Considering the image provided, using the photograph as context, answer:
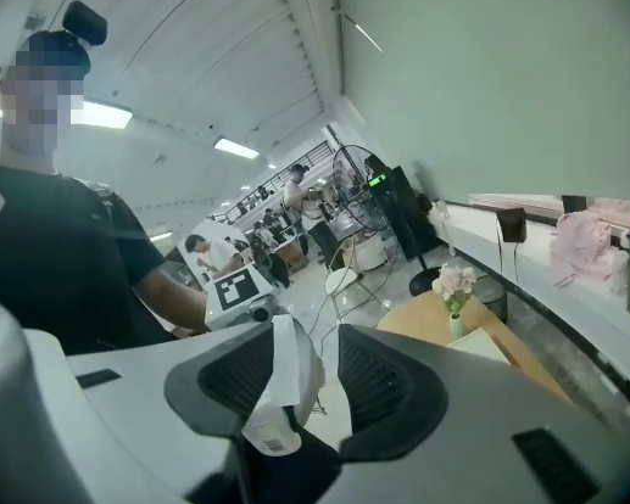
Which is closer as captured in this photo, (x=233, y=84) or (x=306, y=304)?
(x=233, y=84)

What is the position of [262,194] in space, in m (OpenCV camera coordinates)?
(-1.567, -1.718, 5.180)

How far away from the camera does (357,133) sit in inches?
106.68

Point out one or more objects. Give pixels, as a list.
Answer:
- clear lid (279, 393)

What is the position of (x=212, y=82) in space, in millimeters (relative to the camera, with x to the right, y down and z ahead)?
(-1103, -1813, 1332)

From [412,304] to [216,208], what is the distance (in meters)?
5.256

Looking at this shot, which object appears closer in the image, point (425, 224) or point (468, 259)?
point (468, 259)

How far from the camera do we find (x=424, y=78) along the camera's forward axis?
851 mm

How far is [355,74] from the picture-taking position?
5.459 ft

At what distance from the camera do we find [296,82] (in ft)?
6.844

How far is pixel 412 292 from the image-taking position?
160.1 cm

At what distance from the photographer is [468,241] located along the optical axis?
127.9 cm

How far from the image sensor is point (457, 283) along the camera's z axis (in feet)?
1.590

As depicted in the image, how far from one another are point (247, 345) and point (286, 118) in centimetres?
381.7

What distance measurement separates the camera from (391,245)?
279.3 cm

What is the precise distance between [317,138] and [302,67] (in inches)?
129.42

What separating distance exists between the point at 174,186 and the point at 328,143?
4.337 metres
